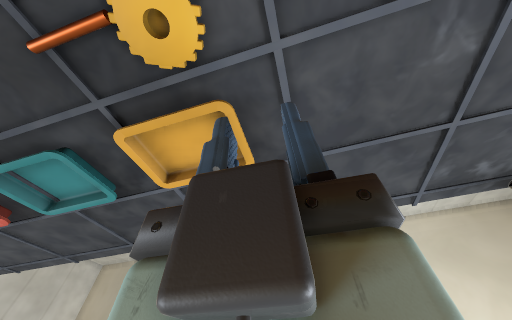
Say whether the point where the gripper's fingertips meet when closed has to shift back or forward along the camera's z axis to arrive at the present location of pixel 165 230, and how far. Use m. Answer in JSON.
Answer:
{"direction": "back", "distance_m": 0.082}

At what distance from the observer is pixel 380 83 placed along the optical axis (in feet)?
0.684

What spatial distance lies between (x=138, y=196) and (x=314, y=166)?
0.324 meters

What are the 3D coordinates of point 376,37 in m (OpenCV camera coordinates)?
(0.113, -0.115, 0.179)

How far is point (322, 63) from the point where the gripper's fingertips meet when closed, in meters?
0.102

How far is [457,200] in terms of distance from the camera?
5.440 ft

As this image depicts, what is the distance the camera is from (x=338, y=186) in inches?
2.76

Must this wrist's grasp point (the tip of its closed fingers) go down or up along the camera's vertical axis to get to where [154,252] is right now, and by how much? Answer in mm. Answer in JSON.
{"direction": "down", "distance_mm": 62}

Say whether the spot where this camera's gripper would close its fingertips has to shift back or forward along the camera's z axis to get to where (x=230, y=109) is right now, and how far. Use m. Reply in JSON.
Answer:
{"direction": "forward", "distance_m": 0.044}

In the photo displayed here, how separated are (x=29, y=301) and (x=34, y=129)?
262.4 cm

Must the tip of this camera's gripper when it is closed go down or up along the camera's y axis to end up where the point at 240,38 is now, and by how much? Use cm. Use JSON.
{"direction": "up", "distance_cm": 8.3}

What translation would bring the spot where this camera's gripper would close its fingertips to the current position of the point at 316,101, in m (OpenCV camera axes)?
(0.069, -0.039, 0.064)

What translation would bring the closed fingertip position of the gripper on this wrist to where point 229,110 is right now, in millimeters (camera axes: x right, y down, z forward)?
(-29, -23, 44)

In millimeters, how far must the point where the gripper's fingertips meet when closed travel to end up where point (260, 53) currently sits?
76

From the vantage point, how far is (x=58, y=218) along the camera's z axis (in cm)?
36.3

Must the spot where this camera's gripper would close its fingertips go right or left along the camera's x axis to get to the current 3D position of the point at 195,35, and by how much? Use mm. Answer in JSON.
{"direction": "left", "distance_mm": 54}

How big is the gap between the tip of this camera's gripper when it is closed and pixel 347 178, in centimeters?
9.7

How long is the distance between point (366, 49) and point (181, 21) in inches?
6.75

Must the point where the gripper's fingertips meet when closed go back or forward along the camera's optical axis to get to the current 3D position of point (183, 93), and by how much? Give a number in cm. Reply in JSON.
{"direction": "forward", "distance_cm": 5.3}

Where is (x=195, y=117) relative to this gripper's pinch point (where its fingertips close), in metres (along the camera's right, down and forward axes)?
(-0.066, -0.017, 0.049)
